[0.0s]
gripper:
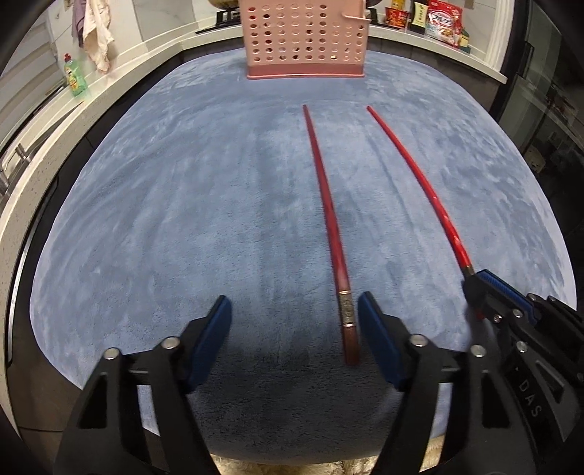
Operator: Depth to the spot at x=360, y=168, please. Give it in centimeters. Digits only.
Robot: 16.8
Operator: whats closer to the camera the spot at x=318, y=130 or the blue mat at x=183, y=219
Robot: blue mat at x=183, y=219
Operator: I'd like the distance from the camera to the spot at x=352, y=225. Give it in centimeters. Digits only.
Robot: 14.3
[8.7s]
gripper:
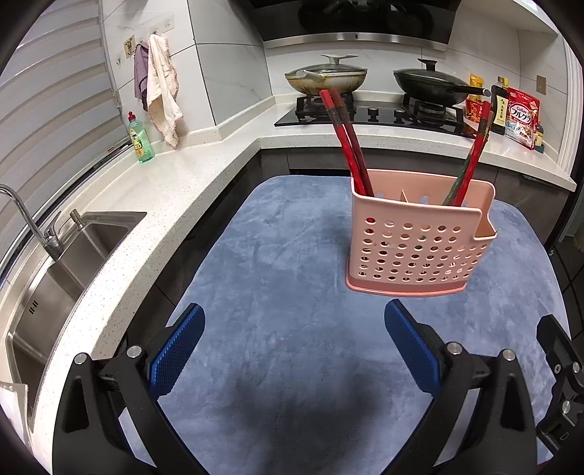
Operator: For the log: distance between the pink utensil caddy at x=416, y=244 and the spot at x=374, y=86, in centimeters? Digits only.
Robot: 105.3
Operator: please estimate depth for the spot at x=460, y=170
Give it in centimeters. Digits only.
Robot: 53.3
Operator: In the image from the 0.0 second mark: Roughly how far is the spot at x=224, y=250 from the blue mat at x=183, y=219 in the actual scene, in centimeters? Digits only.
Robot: 4.4
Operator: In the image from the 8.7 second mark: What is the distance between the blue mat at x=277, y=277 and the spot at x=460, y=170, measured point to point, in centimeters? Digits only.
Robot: 63.8
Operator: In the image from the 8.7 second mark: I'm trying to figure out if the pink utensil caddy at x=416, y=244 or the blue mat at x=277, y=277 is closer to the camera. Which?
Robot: pink utensil caddy
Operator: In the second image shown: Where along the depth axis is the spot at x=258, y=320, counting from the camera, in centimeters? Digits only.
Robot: 27.2
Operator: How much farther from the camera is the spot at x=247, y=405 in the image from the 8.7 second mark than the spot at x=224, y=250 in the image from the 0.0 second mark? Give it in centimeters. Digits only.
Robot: 5.8
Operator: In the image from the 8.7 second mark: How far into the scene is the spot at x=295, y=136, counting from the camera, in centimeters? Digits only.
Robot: 60.7
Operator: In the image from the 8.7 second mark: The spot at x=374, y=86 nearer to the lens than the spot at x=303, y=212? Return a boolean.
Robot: False
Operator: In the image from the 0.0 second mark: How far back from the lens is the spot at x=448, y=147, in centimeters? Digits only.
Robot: 19.0
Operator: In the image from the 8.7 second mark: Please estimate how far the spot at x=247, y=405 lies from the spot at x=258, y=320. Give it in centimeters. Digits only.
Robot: 11.1
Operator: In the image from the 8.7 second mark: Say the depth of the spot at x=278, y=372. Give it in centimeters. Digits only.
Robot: 22.1
